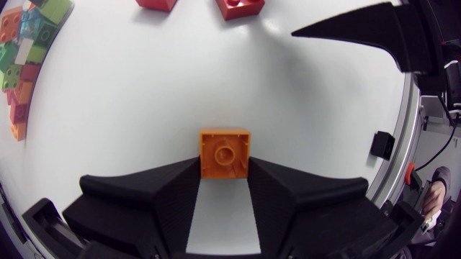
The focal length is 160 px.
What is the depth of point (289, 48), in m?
0.123
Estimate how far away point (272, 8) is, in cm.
11.9
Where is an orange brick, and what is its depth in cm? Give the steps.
Location: (225, 142)
Opposite edges: (225, 128), (225, 178)
Span in the image = 178 - 128 = 50 px
True span: about 3.4 cm
Distance from the camera = focal length * true span / span in the image = 160 * 3.4 / 50 = 10.9 cm
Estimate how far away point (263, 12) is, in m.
0.119
